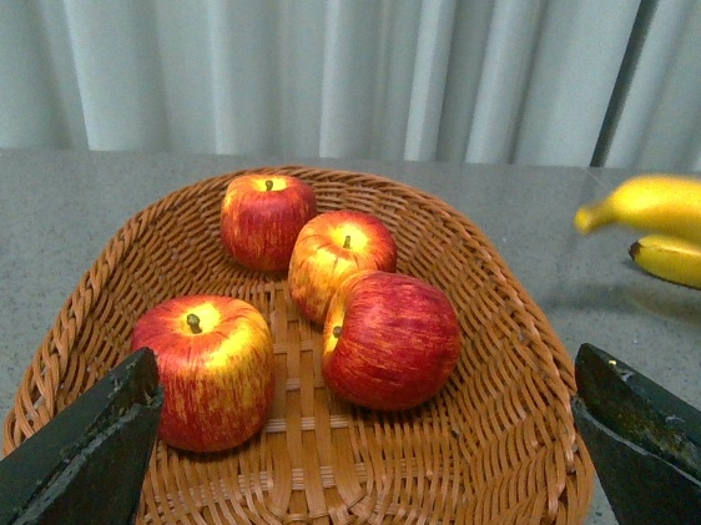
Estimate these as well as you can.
TCP correction for the brown wicker basket @ (513, 442) ... Right by 0.078 meters, then down by 0.110 meters.
the brown wicker basket @ (513, 442) forward offset from fingertips along the approach axis ... 0.066 meters.
